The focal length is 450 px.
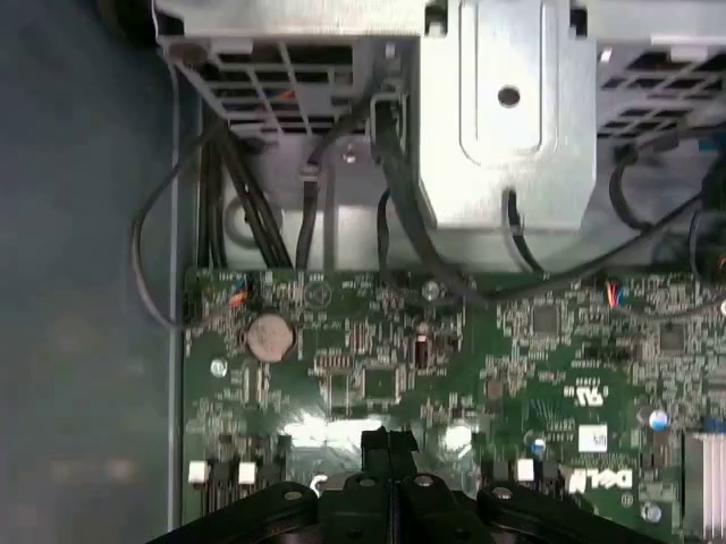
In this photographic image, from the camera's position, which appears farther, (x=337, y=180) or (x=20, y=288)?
(x=337, y=180)

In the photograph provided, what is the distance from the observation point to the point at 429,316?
0.203m

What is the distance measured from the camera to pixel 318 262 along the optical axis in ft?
0.717

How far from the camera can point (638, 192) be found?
8.64 inches

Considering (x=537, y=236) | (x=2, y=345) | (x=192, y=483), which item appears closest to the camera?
(x=2, y=345)

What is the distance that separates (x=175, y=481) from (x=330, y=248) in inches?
4.97

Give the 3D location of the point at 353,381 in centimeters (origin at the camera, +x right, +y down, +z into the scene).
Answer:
(-0.4, 4.7, 20.3)

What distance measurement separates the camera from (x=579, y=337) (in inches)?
8.03

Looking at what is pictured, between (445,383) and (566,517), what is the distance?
0.352 feet

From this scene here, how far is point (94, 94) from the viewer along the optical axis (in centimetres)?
13.8

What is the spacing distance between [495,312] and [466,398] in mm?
41

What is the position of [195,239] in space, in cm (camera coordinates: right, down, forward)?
(-8.1, -1.8, 21.7)

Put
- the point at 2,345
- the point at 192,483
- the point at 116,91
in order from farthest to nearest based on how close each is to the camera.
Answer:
the point at 192,483, the point at 116,91, the point at 2,345

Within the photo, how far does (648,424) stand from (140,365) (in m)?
0.220

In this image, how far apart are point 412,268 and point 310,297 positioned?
4.9cm

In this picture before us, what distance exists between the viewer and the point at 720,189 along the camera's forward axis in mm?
153

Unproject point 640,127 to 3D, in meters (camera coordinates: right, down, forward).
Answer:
(0.122, -0.066, 0.195)

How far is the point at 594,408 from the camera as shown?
0.204 m

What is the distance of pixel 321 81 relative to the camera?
154 millimetres

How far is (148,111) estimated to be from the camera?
0.565 ft

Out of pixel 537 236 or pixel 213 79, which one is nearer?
pixel 213 79

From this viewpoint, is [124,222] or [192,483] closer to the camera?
[124,222]

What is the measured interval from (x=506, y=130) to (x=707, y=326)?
0.519 ft
